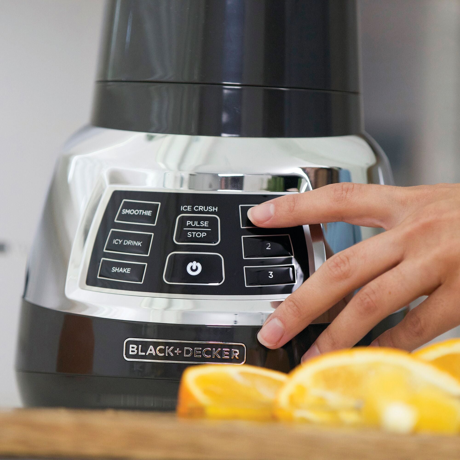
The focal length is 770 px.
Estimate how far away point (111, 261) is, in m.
0.364
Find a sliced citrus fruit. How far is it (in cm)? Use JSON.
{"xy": [228, 392], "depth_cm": 29.1}
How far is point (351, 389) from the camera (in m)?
0.273
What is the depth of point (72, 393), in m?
0.364
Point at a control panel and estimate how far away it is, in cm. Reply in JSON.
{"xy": [194, 247], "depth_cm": 36.0}
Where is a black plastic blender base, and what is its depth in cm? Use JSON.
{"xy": [118, 380], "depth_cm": 35.6}
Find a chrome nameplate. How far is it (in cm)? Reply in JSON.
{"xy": [183, 351], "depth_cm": 35.3}
